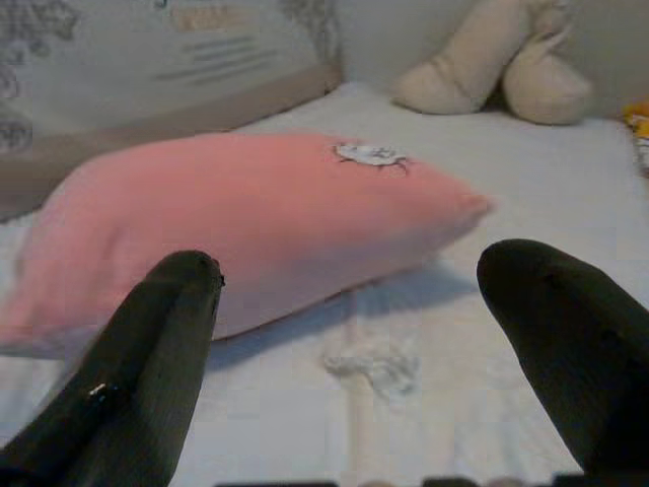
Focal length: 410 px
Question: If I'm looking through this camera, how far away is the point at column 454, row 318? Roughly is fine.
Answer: Approximately 40cm

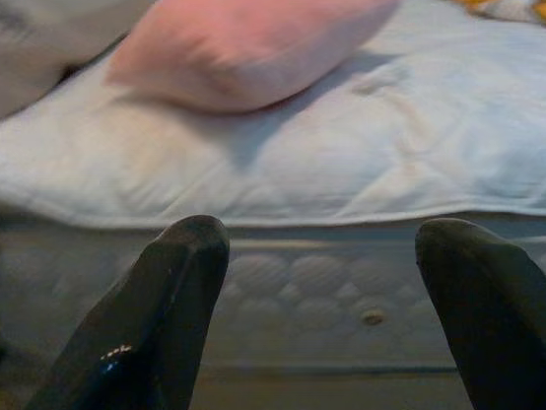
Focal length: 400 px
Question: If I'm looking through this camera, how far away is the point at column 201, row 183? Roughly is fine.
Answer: Approximately 45cm

